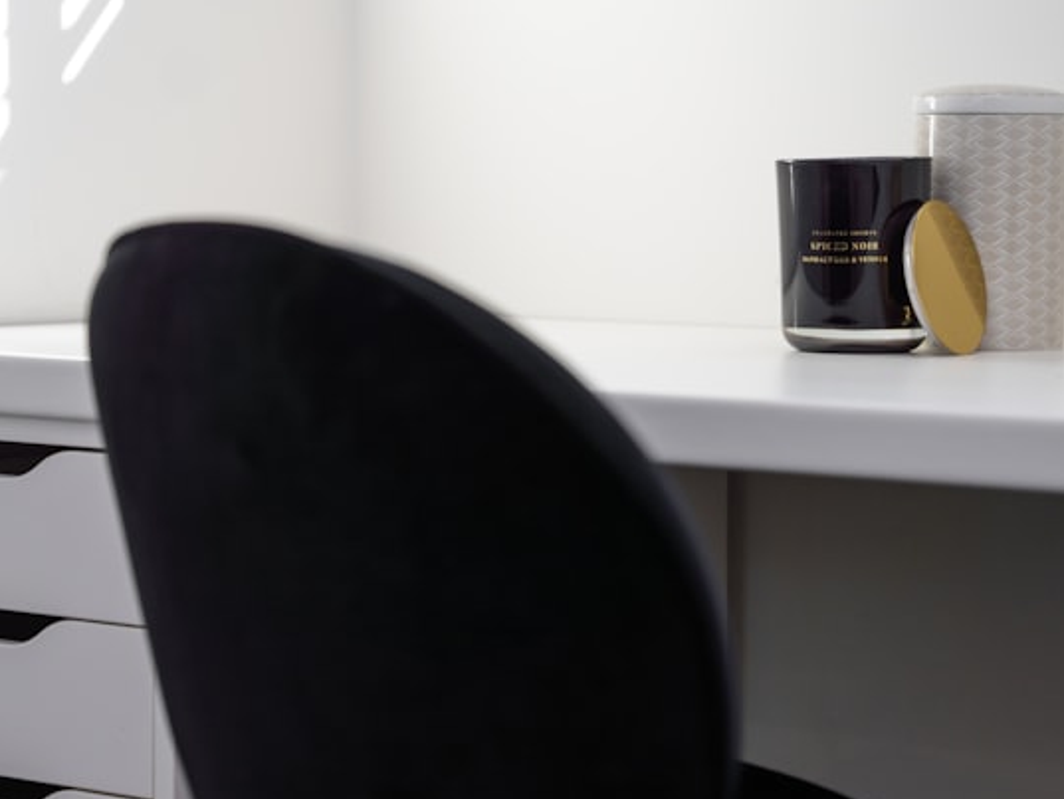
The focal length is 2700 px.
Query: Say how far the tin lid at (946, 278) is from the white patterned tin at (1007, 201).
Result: ~0.2 ft
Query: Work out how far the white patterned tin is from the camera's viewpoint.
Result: ~5.1 ft
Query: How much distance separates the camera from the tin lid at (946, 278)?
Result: ~5.0 ft
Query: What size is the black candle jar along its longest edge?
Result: ~0.4 ft
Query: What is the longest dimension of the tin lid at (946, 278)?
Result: ~0.3 ft
